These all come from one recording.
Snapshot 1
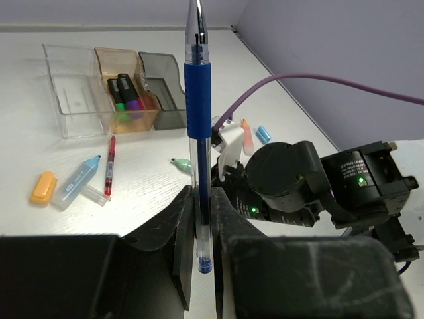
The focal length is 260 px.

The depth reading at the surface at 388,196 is 245 mm.
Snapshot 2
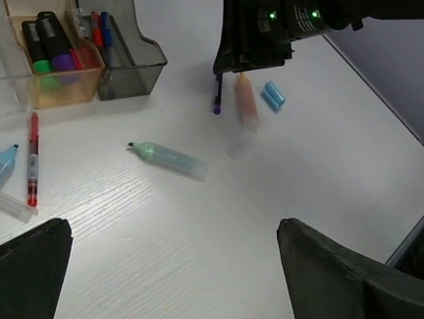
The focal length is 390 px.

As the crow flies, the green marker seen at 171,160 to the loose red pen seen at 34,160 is 156 mm.
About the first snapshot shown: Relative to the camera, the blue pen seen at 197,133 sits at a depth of 107 mm.
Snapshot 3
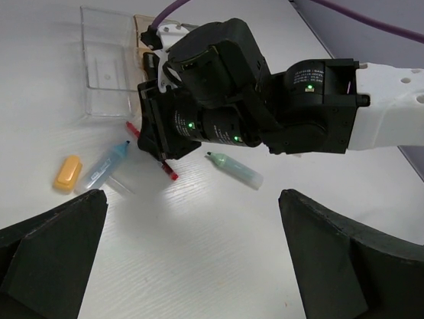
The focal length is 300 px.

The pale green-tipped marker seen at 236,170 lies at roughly 486 mm from the camera.
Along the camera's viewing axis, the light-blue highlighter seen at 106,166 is 395 mm out.
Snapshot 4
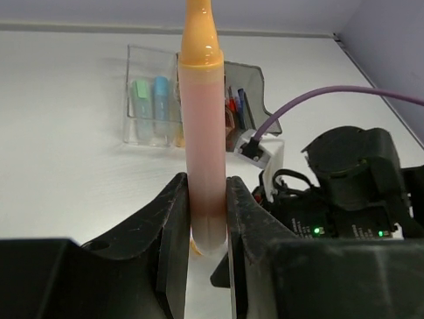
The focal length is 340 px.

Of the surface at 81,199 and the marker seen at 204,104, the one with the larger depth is the surface at 81,199.
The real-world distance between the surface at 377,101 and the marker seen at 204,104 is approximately 832 mm.
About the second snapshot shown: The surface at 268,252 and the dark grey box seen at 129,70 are 274 mm apart.
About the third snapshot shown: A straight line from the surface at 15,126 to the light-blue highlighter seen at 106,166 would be 129 mm long.
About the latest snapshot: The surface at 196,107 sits 103 mm from the camera.
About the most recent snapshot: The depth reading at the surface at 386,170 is 268 mm.
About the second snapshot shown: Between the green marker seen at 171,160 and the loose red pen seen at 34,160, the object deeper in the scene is the green marker.
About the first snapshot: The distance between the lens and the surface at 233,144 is 325 mm.
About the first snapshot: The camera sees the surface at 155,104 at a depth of 481 mm.
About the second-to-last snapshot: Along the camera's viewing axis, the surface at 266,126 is 270 mm out.
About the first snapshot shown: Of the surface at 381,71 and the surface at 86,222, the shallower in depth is the surface at 86,222.
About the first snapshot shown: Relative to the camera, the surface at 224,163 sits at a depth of 330 mm.
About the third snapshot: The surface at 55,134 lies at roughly 400 mm from the camera.
